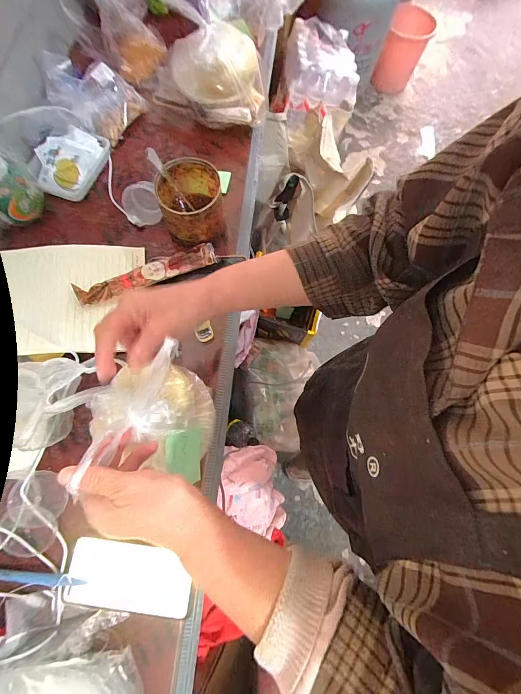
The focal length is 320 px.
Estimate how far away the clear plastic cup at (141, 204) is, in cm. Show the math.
Edges: (134, 183), (147, 226)
Physical span across the line of sight ~ 7.7 cm
Span in pixels = sqrt((147 - 134)**2 + (226 - 183)**2) = 45 px
Distance = focal length * physical span / span in pixels = 320 * 7.7 / 45 = 54.8 cm
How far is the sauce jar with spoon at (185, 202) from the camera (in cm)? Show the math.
Edges: (147, 148), (215, 241)
Physical span across the line of sight ~ 18.1 cm
Span in pixels = sqrt((215 - 147)**2 + (241 - 148)**2) = 115 px
Distance = focal length * physical span / span in pixels = 320 * 18.1 / 115 = 50.4 cm
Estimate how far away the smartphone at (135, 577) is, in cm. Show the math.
Edges: (68, 568), (191, 587)
Physical span across the line of sight ~ 15.7 cm
Span in pixels = sqrt((191 - 68)**2 + (587 - 568)**2) = 124 px
Distance = focal length * physical span / span in pixels = 320 * 15.7 / 124 = 40.5 cm
